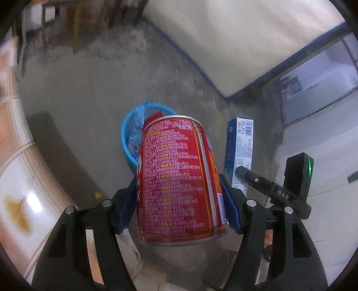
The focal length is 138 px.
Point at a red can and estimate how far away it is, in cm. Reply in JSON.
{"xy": [179, 179], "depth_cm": 8.1}
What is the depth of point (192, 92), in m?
0.931
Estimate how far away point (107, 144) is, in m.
0.554
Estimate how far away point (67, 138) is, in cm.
46.0
